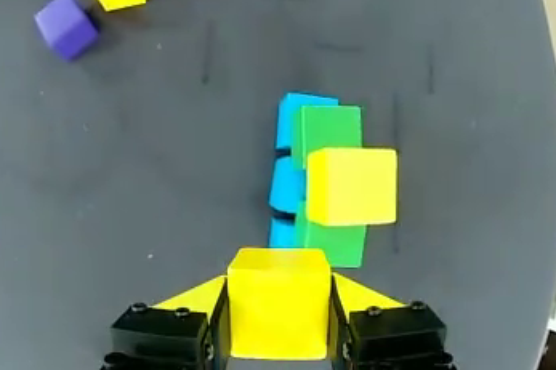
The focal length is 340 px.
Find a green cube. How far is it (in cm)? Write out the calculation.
Location: (321, 127)
Edges: (294, 137), (361, 137)
Size in pixels = 361 - 294 = 67 px
Real size: about 3.2 cm
Distance from the camera = focal length * real size / size in pixels = 340 * 3.2 / 67 = 16.2 cm
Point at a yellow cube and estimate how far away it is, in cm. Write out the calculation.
Location: (353, 180)
Edges: (351, 148), (351, 225)
Size in pixels = 225 - 148 = 77 px
Real size: about 2.9 cm
Distance from the camera = focal length * real size / size in pixels = 340 * 2.9 / 77 = 12.8 cm
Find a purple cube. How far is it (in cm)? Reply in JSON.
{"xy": [68, 31], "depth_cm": 16.3}
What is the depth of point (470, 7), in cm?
24.7
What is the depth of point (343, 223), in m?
0.125
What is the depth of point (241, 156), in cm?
20.6
